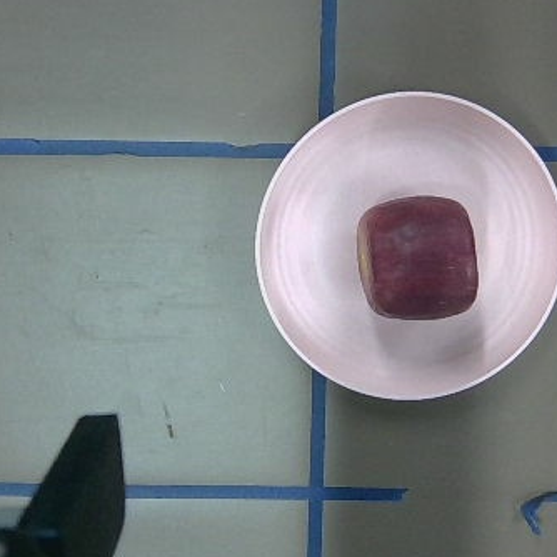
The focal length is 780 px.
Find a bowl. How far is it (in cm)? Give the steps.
Position in the image: (402, 144)
Edge pixels: (411, 92), (411, 399)
Apparent span = 399 - 92 = 307 px
Actual span ~ 19.5 cm
Distance = focal length * actual span / apparent span = 780 * 19.5 / 307 = 49.5 cm
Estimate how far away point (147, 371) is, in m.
0.528
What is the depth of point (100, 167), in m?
0.508
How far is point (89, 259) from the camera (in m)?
0.517
